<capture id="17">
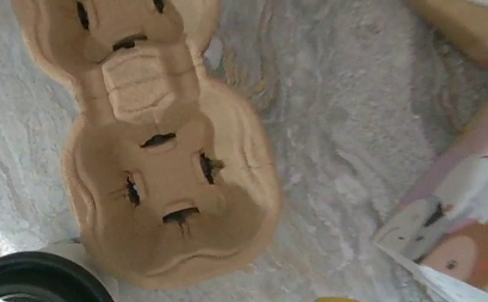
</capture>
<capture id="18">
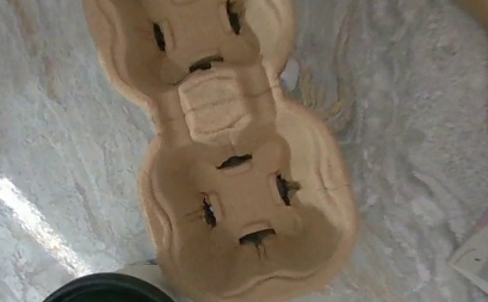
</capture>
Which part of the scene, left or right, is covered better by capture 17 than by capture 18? Right
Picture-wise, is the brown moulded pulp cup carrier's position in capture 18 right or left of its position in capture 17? Right
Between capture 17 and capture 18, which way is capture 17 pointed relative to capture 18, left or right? Right
